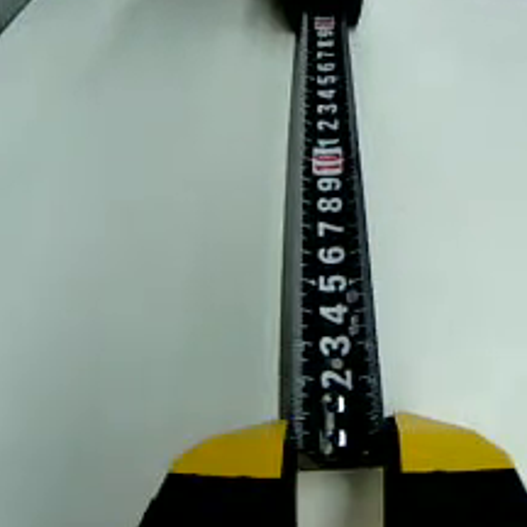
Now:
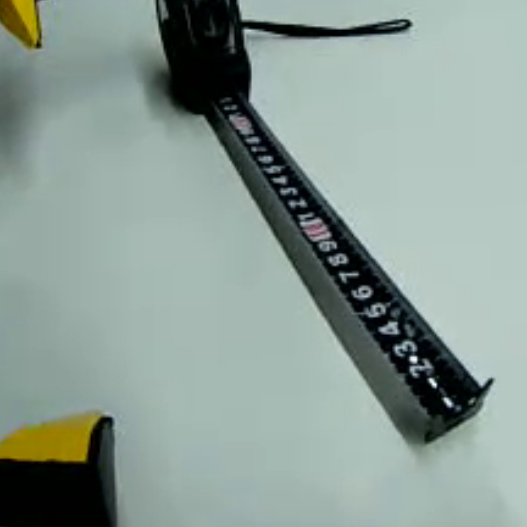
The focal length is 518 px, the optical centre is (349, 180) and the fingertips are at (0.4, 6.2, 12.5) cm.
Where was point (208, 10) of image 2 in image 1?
out of view
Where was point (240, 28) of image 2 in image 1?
out of view
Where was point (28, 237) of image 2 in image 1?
[52, 122]
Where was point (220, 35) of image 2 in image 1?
out of view
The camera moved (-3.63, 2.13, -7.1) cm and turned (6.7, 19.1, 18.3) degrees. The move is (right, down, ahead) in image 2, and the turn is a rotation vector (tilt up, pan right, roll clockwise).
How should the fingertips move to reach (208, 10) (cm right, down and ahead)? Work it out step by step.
Match in image 1: out of view, so can't triangulate
Depth by eye ≈ 28.8 cm
Right of the camera ≈ -8.4 cm
Down from the camera ≈ -10.1 cm
From the fingertips = (right, down, depth) - fingertips = (-8.4, -10.1, 28.8) - (0.4, 6.2, 12.5) = (-8.8, -16.3, 16.3) cm
Would closing now pinch that exact spot? no
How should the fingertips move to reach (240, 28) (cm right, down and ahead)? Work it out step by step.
Match in image 1: out of view, so can't triangulate
Depth by eye ≈ 30.2 cm
Right of the camera ≈ -6.7 cm
Down from the camera ≈ -9.3 cm
From the fingertips = (right, down, depth) - fingertips = (-6.7, -9.3, 30.2) - (0.4, 6.2, 12.5) = (-7.1, -15.5, 17.7) cm
Would closing now pinch that exact spot? no
